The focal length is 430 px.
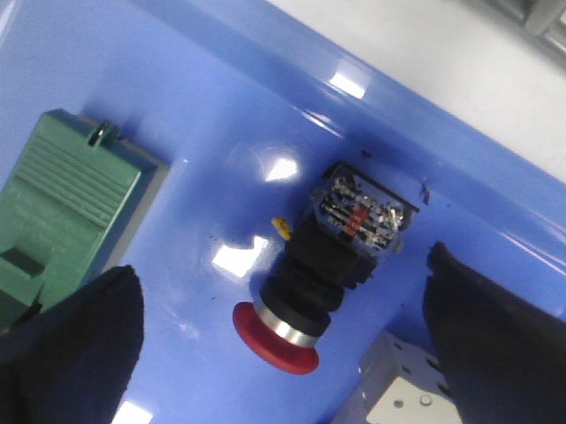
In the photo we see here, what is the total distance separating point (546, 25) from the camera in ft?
0.488

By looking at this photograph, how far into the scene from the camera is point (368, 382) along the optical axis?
0.170 m

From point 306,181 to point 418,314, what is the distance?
75 millimetres

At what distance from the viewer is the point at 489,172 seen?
0.153 meters

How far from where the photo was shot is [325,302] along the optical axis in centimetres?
16.0

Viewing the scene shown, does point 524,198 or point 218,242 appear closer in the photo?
point 524,198

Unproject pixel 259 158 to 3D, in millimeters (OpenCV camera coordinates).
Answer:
(-10, -15, 185)

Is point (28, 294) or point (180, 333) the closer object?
point (28, 294)

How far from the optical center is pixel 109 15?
0.603ft

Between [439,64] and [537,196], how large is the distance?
0.065 meters

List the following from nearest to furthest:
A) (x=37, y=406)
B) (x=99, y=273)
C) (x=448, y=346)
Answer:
1. (x=37, y=406)
2. (x=448, y=346)
3. (x=99, y=273)

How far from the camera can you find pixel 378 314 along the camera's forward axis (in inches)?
7.39

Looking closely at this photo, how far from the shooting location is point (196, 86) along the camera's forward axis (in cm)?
18.4

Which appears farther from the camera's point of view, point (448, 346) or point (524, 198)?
point (524, 198)

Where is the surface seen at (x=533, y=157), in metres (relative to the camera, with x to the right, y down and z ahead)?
(0.101, -0.014, 0.177)

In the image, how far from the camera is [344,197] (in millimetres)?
155

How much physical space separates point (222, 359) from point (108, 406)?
4.60 inches

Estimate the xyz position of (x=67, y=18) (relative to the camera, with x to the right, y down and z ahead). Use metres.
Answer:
(-0.092, -0.074, 0.186)

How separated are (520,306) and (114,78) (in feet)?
0.566

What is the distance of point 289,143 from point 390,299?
80 mm

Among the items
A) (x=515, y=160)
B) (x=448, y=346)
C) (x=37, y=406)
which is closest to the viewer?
(x=37, y=406)

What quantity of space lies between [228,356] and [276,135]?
0.334ft

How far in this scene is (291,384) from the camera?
0.196 meters
